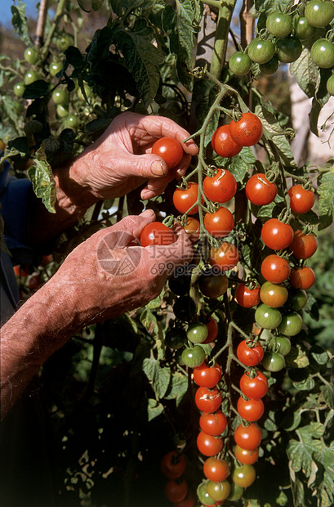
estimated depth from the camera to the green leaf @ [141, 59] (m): 0.56
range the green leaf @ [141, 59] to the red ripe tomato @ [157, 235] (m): 0.16
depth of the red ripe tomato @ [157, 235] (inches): 21
